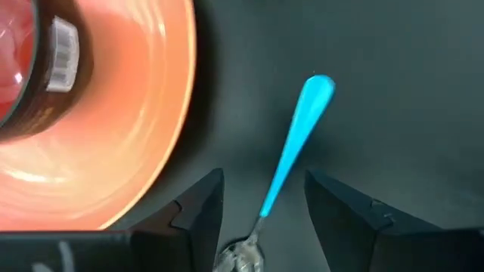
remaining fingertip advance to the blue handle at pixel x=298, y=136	6.1 cm
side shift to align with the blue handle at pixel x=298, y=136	2.7 cm right
